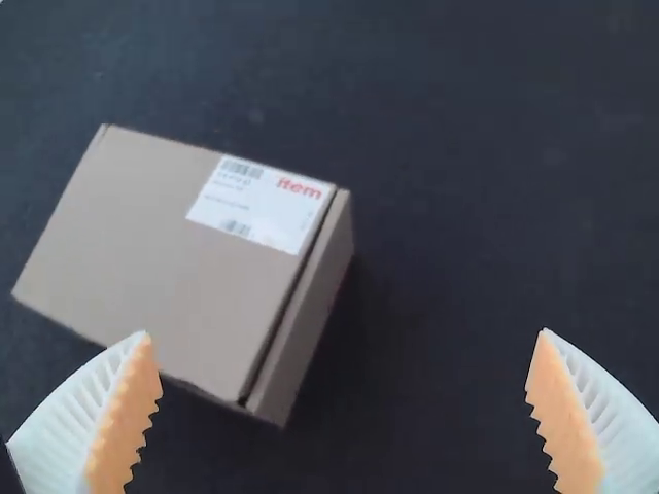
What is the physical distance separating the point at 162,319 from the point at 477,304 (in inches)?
8.11

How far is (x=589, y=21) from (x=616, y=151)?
0.16m

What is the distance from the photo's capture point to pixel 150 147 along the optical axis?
12.67 inches

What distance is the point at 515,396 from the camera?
0.35m

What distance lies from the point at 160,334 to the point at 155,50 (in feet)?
1.06

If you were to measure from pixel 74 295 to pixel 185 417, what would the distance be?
12.0 centimetres

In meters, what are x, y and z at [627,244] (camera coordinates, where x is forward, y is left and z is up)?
(0.378, -0.220, 0.011)

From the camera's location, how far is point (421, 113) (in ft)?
1.41

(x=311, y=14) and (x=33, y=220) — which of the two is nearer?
(x=33, y=220)

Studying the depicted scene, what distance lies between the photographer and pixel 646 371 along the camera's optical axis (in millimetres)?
342

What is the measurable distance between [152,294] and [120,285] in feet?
0.07

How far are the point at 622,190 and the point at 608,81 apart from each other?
0.11 metres

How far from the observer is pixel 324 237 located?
301 mm

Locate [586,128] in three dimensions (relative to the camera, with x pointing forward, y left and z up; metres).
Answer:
(0.416, -0.206, 0.109)

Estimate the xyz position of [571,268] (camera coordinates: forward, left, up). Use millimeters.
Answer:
(375, -168, -6)

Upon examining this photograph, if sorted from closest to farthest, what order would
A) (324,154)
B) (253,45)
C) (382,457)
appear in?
(382,457) < (324,154) < (253,45)

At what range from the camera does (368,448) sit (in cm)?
34.3

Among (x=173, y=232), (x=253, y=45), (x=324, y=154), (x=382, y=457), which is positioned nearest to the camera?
(x=173, y=232)

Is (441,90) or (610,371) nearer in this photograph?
(610,371)

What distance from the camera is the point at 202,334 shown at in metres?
0.28

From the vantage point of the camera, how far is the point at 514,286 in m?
0.37

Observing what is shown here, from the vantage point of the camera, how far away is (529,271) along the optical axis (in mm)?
377

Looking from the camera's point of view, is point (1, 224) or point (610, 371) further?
point (1, 224)
